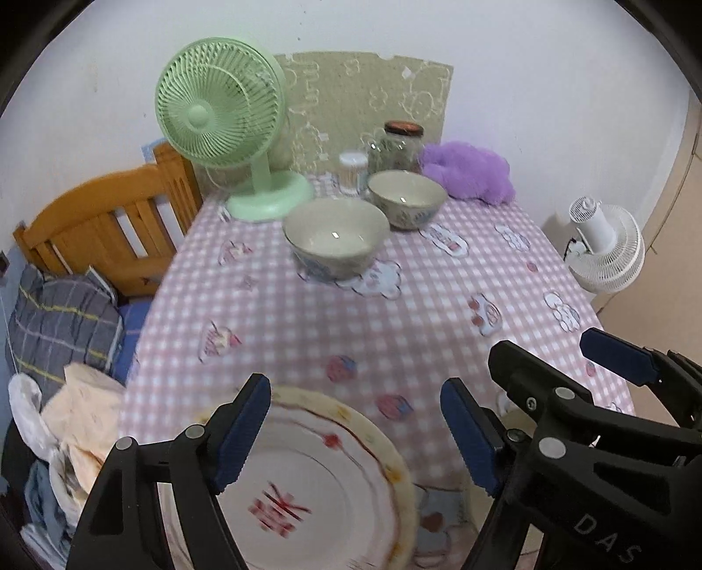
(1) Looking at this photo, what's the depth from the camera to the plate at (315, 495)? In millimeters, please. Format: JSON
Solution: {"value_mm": 175}
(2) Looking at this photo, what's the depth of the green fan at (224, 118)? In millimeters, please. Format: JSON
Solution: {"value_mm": 248}
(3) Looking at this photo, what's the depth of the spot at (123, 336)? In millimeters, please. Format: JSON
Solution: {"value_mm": 586}
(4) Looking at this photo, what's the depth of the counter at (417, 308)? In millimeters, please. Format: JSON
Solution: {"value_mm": 326}
